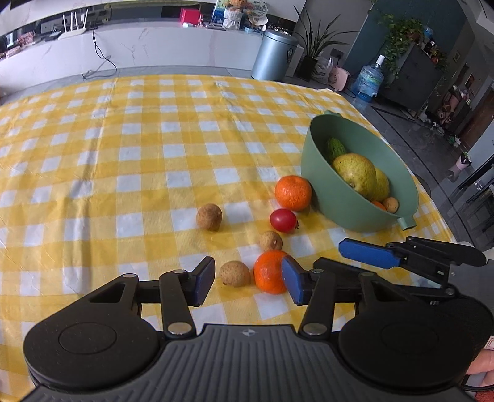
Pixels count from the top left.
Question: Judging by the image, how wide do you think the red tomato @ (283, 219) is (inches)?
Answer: 1.1 in.

